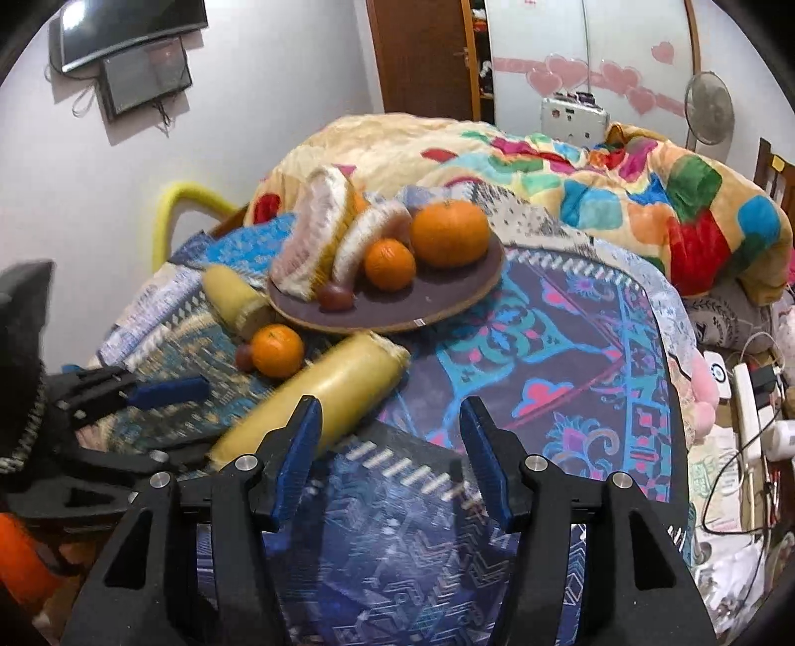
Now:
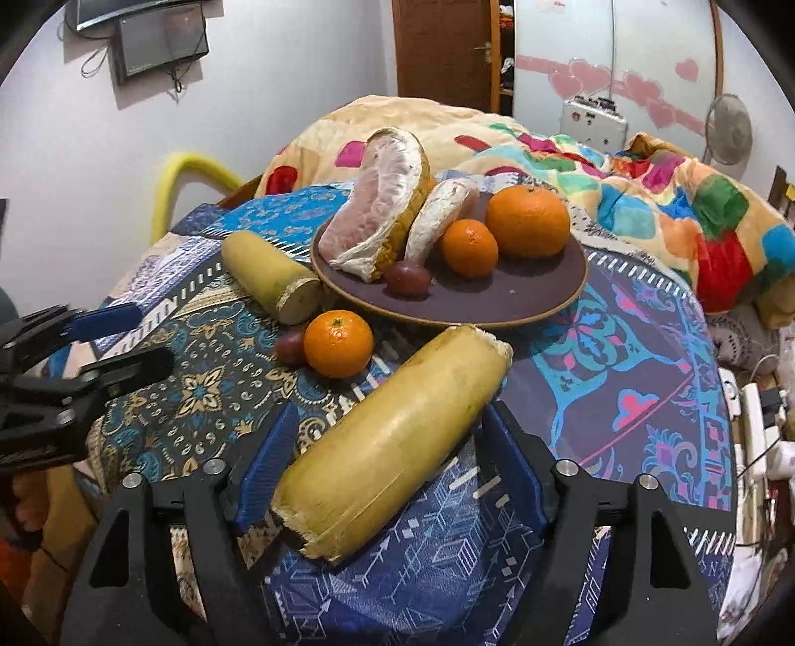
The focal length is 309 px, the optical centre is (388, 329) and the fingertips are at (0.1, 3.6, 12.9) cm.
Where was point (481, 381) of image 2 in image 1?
[364, 374]
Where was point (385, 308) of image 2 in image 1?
[309, 322]
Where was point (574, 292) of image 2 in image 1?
[478, 293]
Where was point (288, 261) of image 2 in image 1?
[248, 289]
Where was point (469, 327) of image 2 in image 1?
[363, 333]
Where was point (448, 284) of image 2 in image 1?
[374, 297]
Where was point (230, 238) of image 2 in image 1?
[209, 271]
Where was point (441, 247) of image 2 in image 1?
[364, 267]
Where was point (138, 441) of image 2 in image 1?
[138, 432]
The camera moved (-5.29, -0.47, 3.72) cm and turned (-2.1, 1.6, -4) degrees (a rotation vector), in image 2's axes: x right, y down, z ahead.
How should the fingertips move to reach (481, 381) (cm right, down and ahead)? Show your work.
In image 1: (364, 374)
Lens distortion: small
With the camera's turn undone = (364, 374) rotated by (2.1, -1.6, 4) degrees = (353, 361)
Disparity in x = 353 - 481 = -128 px
Pixels from centre = 353 - 388 = -35 px
Depth = (focal length * move right - pixels from centre * move ahead) / disparity = (309 * (-5.29) - (-35) * 3.72) / (-128) = (-1634.61 - (-130.2)) / (-128) = -1504.41 / (-128) = 11.8 cm
Right of the camera: about 3.7 cm
Down from the camera: about 2.1 cm
Offset = (right, down, depth) - fingertips = (3.7, 2.1, 11.8) - (0.1, 3.6, 12.9) = (3.6, -1.5, -1.1) cm
Between the fingers? no
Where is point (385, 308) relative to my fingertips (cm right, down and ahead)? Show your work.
In image 1: (309, 322)
Lens distortion: small
With the camera's turn undone = (309, 322) rotated by (2.1, -1.6, 4) degrees = (301, 305)
Disparity in x = 301 - 385 = -84 px
Pixels from centre = 301 - 388 = -87 px
Depth = (focal length * move right - pixels from centre * move ahead) / disparity = (309 * (-5.29) - (-87) * 3.72) / (-84) = (-1634.61 - (-323.64)) / (-84) = -1310.97 / (-84) = 15.6 cm
Right of the camera = (x - centre x) * depth / focal length = (385 - 388) * 15.6 / 309 = -0.2 cm
Down from the camera = (y - centre y) * depth / focal length = (308 - 329) * 15.6 / 309 = -1.1 cm
Offset = (right, down, depth) - fingertips = (-0.2, -1.1, 15.6) - (0.1, 3.6, 12.9) = (-0.3, -4.7, 2.7) cm
Between the fingers? no
